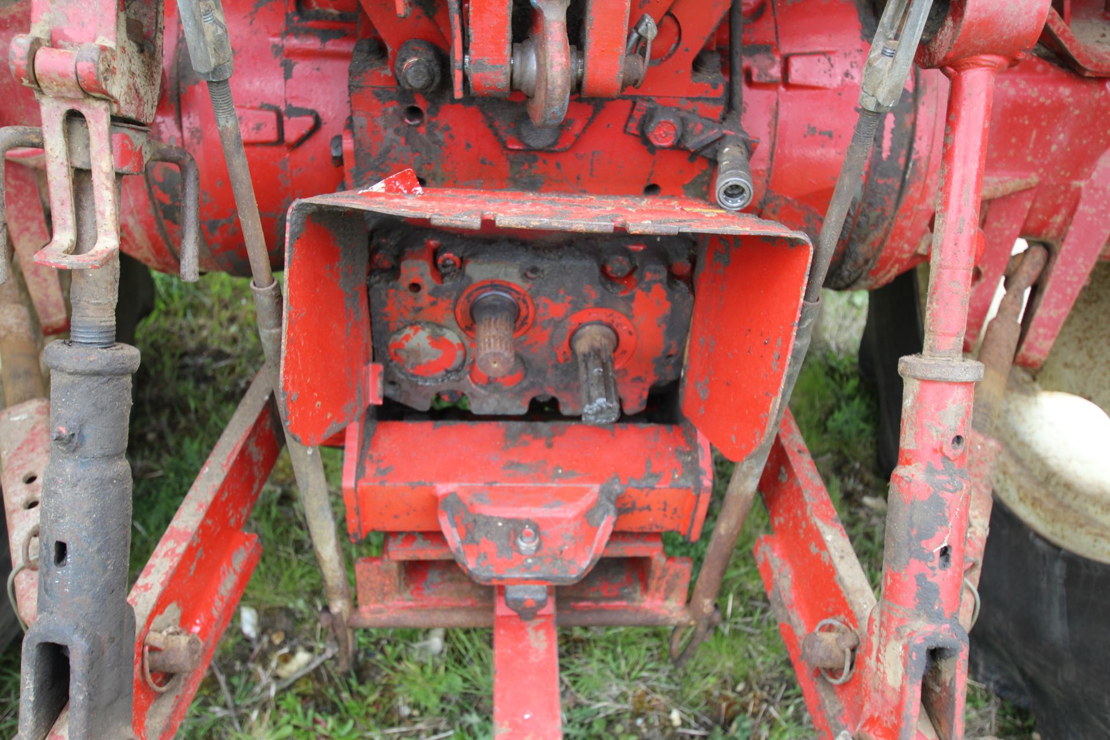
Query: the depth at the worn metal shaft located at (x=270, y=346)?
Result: 36.7 inches
